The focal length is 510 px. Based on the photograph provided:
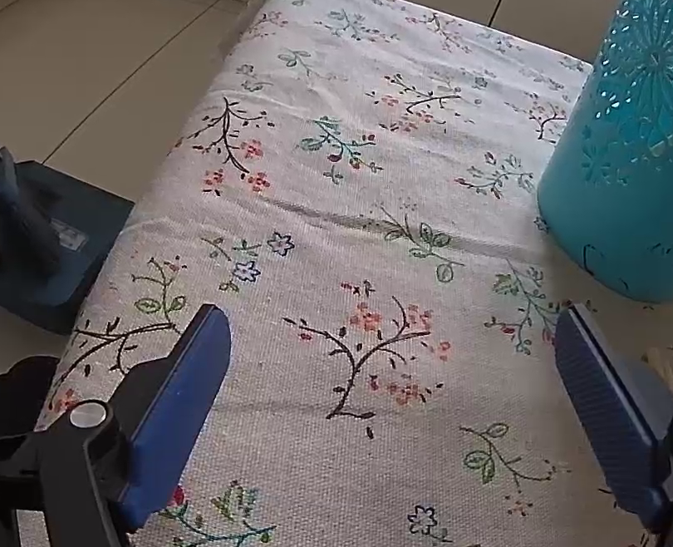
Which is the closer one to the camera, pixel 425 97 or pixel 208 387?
pixel 208 387

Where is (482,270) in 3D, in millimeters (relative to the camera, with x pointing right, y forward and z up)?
(58, 201, 0)

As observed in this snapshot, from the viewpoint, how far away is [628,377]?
84mm

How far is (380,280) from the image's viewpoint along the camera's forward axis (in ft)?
0.607

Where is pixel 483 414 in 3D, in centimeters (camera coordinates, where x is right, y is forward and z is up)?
(4.6, 15.9, -4.7)

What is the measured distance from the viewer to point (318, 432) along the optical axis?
0.143 m

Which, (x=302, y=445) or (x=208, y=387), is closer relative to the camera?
(x=208, y=387)

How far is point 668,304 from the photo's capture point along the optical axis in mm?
216

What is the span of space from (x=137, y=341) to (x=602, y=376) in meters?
0.123

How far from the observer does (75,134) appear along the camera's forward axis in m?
0.774

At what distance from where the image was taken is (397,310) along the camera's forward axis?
0.178m

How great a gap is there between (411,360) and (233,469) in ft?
0.224

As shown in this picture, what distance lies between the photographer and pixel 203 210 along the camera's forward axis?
0.182 m

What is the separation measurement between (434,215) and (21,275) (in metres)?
0.533

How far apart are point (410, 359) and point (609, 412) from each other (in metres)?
0.086

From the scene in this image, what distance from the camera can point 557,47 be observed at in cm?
105.9

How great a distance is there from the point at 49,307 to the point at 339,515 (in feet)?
1.737

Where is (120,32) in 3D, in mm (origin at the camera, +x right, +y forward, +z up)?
(-497, 974, 506)

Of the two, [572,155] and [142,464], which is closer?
[142,464]

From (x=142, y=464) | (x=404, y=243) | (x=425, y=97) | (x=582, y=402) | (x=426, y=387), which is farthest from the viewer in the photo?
(x=425, y=97)

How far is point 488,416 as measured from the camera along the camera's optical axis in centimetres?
15.9

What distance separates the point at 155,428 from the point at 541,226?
0.200 meters

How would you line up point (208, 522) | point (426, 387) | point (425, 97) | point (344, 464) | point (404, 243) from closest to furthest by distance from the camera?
point (208, 522), point (344, 464), point (426, 387), point (404, 243), point (425, 97)
